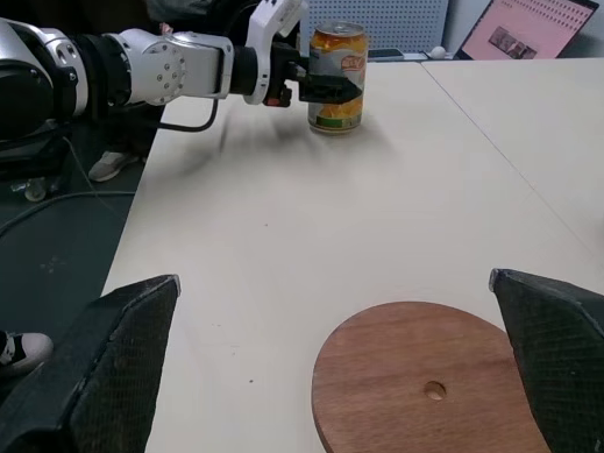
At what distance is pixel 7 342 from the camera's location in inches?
42.18

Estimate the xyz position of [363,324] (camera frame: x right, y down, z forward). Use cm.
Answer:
(4.0, 6.4, 29.6)

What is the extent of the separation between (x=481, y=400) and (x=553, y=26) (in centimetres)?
101.4

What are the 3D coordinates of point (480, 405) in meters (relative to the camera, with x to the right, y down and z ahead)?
(0.099, 0.100, 0.252)

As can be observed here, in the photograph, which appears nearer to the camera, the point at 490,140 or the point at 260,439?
the point at 260,439

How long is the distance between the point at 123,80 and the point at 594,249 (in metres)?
0.41

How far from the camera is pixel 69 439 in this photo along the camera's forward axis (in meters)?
0.05

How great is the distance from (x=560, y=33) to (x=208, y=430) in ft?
3.53

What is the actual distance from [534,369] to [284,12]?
45.3cm

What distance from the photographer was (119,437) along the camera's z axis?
67 millimetres

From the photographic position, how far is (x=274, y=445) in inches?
9.48

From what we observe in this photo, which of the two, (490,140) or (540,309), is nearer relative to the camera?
(540,309)

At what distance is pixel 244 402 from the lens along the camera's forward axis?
0.855 feet

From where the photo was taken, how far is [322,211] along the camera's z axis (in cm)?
41.7

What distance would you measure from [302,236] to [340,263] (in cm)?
4.5

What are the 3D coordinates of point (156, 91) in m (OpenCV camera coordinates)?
(-0.129, -0.120, 0.407)

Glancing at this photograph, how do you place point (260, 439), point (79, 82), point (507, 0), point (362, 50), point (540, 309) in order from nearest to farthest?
point (540, 309) < point (260, 439) < point (79, 82) < point (362, 50) < point (507, 0)

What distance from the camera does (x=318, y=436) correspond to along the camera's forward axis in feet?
0.81

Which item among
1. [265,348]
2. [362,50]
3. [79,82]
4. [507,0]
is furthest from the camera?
[507,0]

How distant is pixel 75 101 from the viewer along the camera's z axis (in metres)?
0.35

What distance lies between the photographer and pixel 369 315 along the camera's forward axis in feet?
0.99

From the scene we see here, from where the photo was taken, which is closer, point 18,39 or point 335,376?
point 335,376

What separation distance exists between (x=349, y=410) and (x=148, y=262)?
0.20 m
